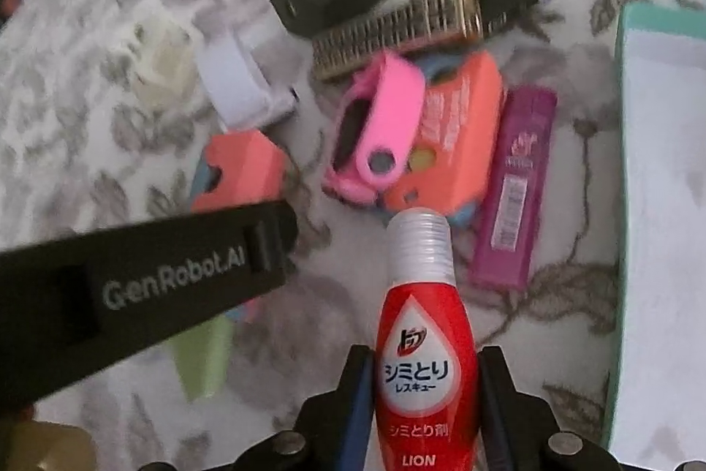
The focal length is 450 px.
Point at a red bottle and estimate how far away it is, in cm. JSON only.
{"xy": [426, 370], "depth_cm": 10.5}
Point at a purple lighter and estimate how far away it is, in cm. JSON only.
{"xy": [511, 205], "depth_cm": 15.1}
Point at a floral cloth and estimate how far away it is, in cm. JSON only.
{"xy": [52, 149], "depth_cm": 24.7}
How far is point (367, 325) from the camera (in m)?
0.159
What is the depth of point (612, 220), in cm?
15.2
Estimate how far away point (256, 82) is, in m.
0.164
